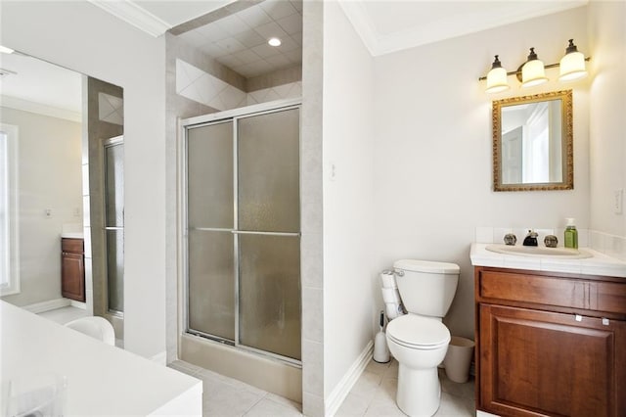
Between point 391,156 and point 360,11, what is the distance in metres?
1.07

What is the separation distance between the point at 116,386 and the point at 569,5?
3.00 metres

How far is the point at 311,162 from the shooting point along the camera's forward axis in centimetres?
178

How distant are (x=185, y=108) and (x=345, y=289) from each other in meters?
1.92

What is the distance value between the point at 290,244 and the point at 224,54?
1.90 metres

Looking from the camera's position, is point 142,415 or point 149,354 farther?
point 149,354

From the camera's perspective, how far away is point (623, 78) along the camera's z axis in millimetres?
1521

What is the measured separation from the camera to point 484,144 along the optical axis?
88.4 inches

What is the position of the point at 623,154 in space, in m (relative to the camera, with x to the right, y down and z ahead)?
(1.54, -0.27, 1.52)

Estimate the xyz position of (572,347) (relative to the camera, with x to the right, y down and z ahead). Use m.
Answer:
(1.29, 0.69, 1.53)

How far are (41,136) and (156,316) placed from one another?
139 centimetres

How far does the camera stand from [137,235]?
2164mm

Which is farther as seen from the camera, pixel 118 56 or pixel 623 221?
pixel 118 56

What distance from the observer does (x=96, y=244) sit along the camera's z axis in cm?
199

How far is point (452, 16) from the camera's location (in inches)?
88.0

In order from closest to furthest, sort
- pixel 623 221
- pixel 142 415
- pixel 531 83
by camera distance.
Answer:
pixel 142 415 < pixel 623 221 < pixel 531 83

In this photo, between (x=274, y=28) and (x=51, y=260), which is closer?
(x=51, y=260)

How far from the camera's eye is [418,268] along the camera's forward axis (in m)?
2.16

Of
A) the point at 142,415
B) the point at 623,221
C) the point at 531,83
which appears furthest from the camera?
the point at 531,83

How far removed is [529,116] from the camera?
213 cm

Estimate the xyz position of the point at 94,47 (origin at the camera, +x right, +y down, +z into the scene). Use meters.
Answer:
(-1.37, -1.01, 1.93)

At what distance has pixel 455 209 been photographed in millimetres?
2336

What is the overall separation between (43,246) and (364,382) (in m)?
2.17
